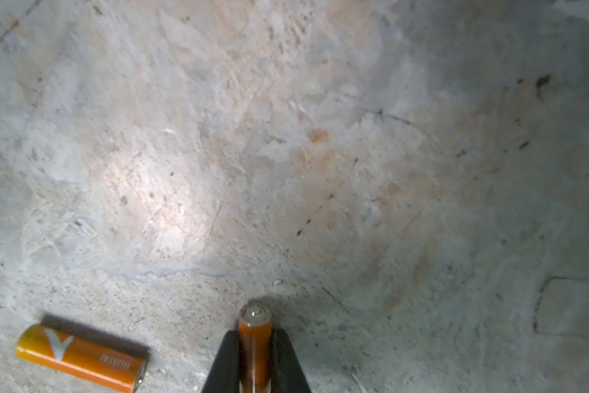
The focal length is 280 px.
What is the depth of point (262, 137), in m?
0.080
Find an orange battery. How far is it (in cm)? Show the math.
Position in the image: (51, 348)
Edge pixels: (19, 338), (142, 378)
Size in pixels = sqrt((142 - 19)^2 + (378 - 338)^2) = 129 px
True size ≈ 4.4 cm
Distance = focal length * true size / size in pixels = 280 * 4.4 / 129 = 9.6 cm
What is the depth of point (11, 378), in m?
0.111
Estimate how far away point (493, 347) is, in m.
0.089
